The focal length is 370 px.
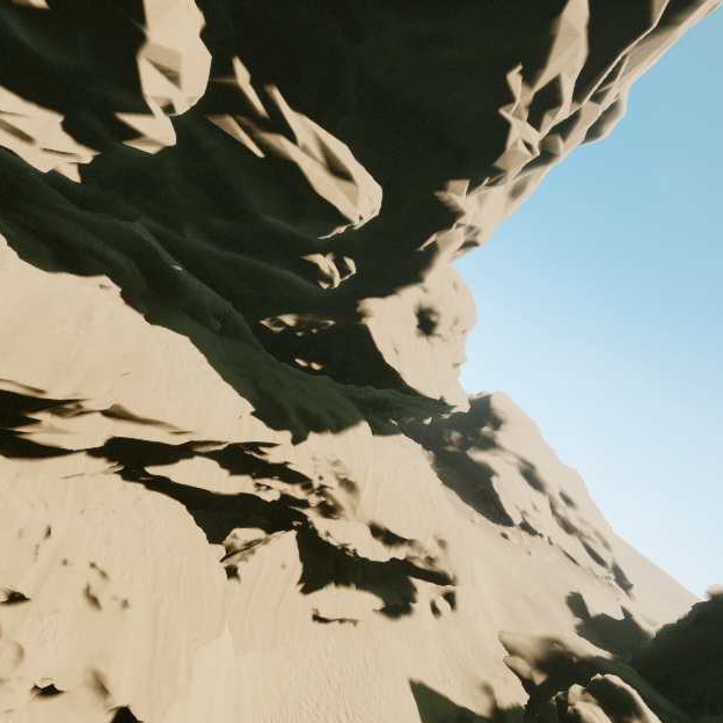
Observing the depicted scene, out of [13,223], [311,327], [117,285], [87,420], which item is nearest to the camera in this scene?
[87,420]

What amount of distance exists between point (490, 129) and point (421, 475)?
77.1 ft

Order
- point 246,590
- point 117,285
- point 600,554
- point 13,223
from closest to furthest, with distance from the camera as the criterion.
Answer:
1. point 13,223
2. point 117,285
3. point 246,590
4. point 600,554

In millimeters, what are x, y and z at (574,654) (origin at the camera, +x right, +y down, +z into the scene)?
(12058, 16562, 20892)

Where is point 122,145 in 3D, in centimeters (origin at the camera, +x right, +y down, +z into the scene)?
(-737, -667, 1150)

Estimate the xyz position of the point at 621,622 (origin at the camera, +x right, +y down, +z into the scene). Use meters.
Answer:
(29.47, 29.56, 41.71)

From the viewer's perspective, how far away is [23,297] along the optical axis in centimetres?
971

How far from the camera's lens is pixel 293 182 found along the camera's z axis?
43.1 ft

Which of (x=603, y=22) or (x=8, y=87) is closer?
(x=8, y=87)

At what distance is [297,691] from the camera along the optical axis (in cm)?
1601

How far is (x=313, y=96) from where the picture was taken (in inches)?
535

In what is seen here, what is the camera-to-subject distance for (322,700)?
16463 millimetres

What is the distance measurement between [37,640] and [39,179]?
14.2 meters

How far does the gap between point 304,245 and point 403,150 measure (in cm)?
599

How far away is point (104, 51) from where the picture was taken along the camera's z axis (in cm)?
834

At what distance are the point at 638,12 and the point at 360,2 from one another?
11.6 meters

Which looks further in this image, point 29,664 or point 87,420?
point 87,420

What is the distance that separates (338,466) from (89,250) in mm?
15257

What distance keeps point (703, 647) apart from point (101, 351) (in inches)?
1262

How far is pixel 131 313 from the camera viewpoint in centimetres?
1557

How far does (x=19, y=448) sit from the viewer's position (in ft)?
34.2

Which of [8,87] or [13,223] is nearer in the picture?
[8,87]

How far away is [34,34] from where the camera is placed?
796 cm
